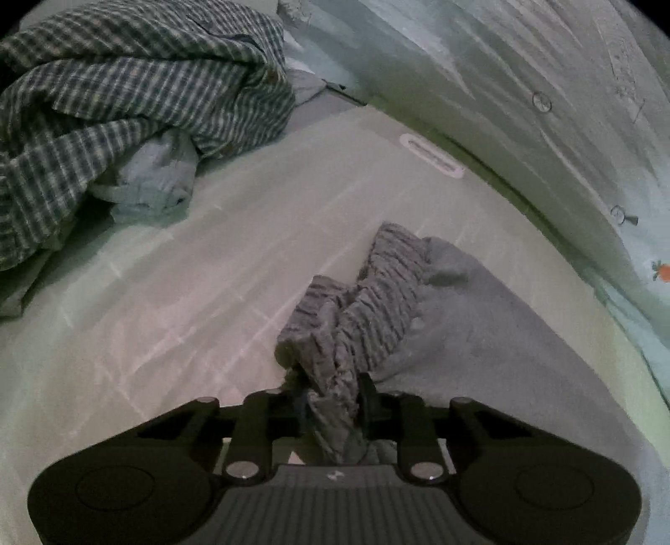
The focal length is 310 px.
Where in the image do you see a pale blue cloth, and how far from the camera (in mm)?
(155, 176), 164 mm

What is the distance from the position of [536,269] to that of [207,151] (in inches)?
14.73

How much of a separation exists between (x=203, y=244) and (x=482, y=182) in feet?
1.191

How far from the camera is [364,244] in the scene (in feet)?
0.777

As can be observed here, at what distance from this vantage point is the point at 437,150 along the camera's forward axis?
0.368 m

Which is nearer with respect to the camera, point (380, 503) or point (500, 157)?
point (380, 503)

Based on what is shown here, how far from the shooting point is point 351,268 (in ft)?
0.721

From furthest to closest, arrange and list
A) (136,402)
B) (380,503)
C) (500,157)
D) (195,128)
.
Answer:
1. (500,157)
2. (195,128)
3. (136,402)
4. (380,503)

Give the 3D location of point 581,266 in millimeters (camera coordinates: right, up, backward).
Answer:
(386, 59, -372)

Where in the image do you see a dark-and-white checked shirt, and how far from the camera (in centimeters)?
(126, 92), 12.1 centimeters

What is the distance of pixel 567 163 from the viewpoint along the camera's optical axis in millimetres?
284

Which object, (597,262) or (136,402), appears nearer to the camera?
(136,402)

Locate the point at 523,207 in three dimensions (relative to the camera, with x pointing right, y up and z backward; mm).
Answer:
(273, 139, -374)

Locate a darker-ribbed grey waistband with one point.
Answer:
(360,310)

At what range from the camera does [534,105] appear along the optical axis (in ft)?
0.864

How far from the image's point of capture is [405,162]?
0.326 meters

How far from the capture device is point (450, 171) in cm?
35.1

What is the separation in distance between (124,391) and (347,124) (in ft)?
1.179

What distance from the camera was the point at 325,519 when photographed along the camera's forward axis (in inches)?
1.79

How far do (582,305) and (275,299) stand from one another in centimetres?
40.6
